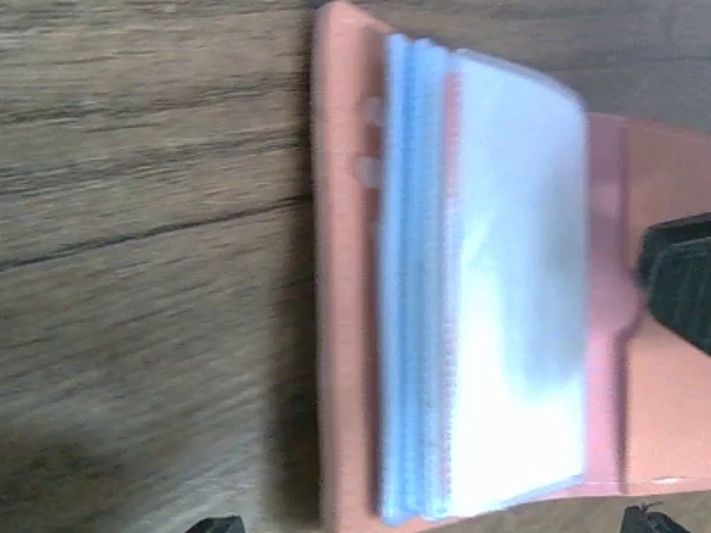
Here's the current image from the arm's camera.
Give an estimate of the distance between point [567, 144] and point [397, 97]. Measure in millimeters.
They're about 53 millimeters apart.
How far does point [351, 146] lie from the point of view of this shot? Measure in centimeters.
I'd say 13.5 centimeters.
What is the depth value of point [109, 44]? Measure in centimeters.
11.4 centimeters.
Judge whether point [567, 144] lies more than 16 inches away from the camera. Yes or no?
No.
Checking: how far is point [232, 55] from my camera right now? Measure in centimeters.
12.8 centimeters, roughly.
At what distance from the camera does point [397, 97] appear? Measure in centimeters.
13.7 centimeters.
